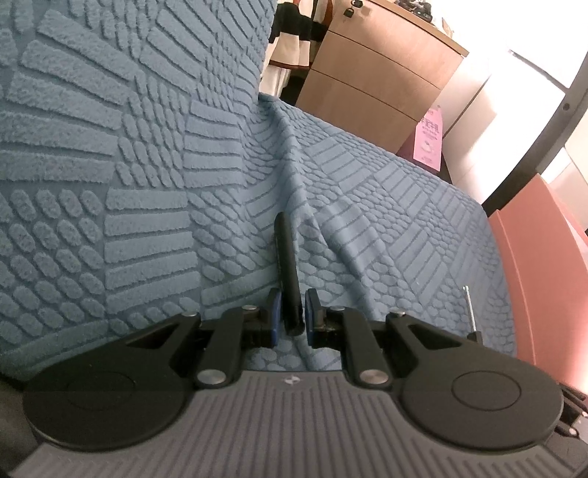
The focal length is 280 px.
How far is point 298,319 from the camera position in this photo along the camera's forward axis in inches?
5.65

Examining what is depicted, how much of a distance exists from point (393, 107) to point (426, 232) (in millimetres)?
698

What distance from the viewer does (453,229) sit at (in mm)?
283

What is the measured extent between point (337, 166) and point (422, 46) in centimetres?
66.8

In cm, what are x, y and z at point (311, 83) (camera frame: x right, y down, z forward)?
(5.5, -47.3, 80.1)

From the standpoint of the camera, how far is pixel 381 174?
0.296m

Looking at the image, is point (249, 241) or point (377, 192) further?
point (377, 192)

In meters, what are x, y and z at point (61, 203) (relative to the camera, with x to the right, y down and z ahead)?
(-0.096, -0.011, 0.082)

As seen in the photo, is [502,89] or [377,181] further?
[502,89]

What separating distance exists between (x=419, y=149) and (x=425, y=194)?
33.52 inches

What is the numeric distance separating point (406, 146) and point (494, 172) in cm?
39.0

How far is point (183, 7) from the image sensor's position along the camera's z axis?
0.356 ft

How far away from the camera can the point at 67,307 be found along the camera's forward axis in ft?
0.288

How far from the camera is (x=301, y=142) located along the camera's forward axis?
0.283 metres

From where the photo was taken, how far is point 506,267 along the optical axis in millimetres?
272

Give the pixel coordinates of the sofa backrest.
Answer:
[110, 110]

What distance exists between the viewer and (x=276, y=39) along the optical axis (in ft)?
1.389

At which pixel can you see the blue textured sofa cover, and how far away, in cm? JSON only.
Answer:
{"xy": [386, 206], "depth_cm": 26.5}

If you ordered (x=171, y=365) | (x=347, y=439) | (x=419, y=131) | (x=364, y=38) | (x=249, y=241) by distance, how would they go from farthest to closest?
1. (x=419, y=131)
2. (x=364, y=38)
3. (x=249, y=241)
4. (x=171, y=365)
5. (x=347, y=439)
